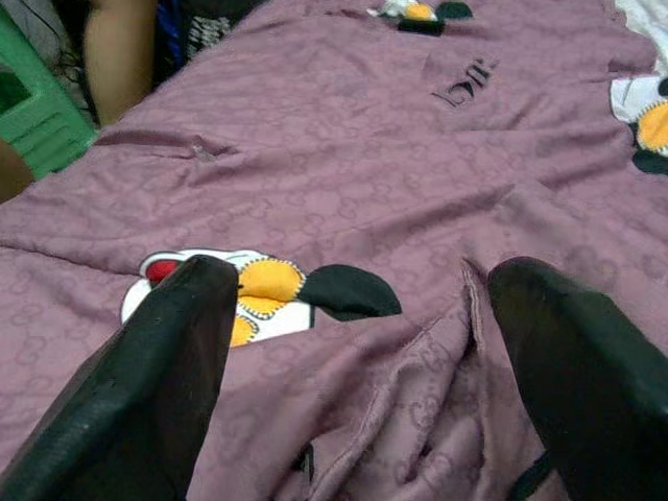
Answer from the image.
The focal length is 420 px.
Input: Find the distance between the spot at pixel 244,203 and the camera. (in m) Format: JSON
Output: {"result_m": 0.280}
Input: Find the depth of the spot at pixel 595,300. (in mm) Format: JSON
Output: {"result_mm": 72}
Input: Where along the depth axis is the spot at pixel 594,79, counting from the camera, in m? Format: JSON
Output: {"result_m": 0.368}
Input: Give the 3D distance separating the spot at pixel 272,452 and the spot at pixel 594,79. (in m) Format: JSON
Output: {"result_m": 0.402}
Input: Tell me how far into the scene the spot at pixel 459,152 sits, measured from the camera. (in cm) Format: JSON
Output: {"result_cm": 30.1}
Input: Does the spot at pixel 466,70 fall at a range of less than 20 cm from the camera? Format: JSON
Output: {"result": false}
